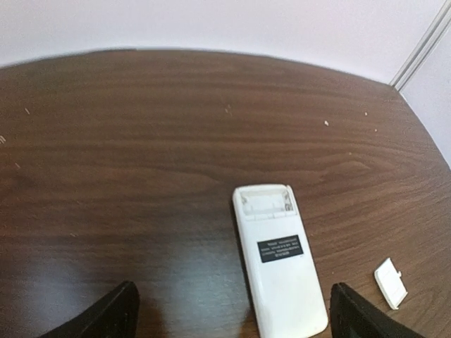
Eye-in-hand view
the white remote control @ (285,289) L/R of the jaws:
right
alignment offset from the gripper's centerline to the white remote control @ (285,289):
38mm right / 54mm down
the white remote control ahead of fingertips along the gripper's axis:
47mm
